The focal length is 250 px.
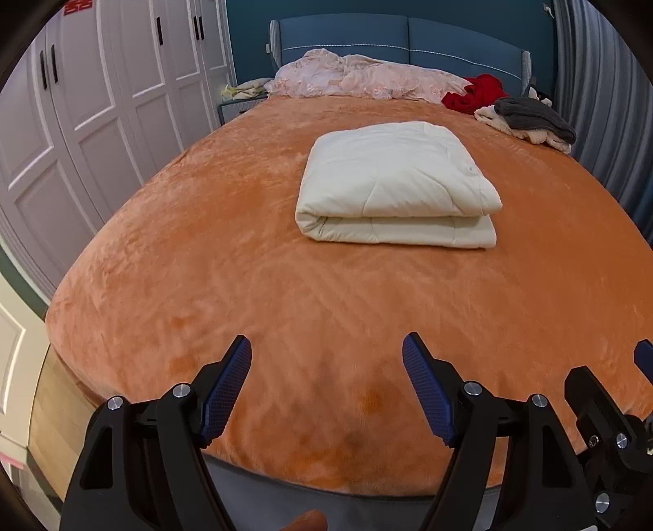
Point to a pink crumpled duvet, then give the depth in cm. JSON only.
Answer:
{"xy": [367, 77], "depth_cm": 106.7}

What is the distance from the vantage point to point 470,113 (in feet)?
3.114

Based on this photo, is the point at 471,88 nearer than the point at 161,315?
No

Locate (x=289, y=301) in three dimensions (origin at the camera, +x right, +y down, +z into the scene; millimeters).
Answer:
(-40, 28, 266)

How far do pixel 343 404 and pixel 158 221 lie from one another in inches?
17.33

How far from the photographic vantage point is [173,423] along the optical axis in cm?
5.8

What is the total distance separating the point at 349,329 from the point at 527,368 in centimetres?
20.0

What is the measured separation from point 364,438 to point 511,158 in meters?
0.824

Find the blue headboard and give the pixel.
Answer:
(400, 36)

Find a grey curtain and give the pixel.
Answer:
(603, 102)

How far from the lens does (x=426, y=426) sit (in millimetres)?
175

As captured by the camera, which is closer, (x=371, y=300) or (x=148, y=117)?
(x=371, y=300)

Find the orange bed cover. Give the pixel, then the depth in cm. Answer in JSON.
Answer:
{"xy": [244, 286], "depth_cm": 28.1}

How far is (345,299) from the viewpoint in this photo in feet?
0.864

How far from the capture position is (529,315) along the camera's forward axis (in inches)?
9.04

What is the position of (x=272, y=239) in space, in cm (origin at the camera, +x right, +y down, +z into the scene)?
(-7.4, -4.7, 33.4)

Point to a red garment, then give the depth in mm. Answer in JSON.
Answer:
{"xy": [475, 94], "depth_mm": 938}

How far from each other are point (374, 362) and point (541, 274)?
0.281m

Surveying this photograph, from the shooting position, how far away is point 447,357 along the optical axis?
0.692ft

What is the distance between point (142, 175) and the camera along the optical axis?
1037 mm

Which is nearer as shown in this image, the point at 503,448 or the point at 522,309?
the point at 503,448

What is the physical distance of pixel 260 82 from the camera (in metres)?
1.432

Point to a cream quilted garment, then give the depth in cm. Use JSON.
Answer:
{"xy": [394, 191], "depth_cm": 26.2}
